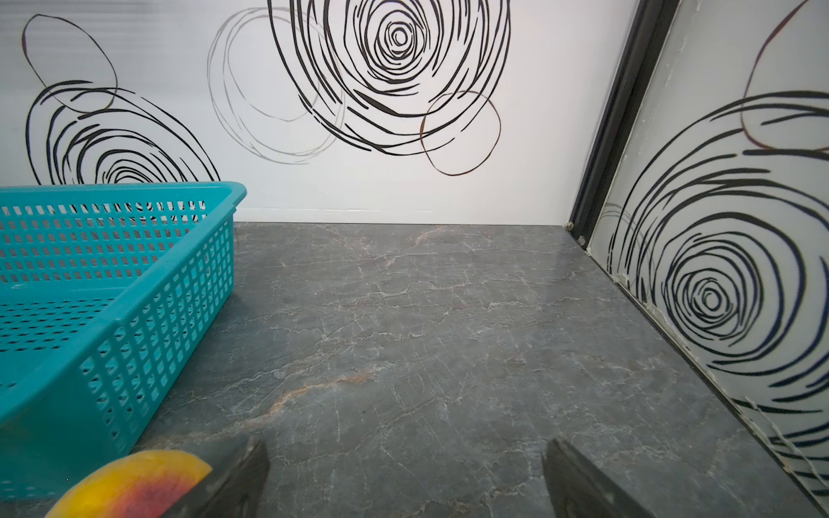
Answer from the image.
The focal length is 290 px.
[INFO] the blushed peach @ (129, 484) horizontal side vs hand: left
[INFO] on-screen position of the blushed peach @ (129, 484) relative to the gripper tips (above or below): below
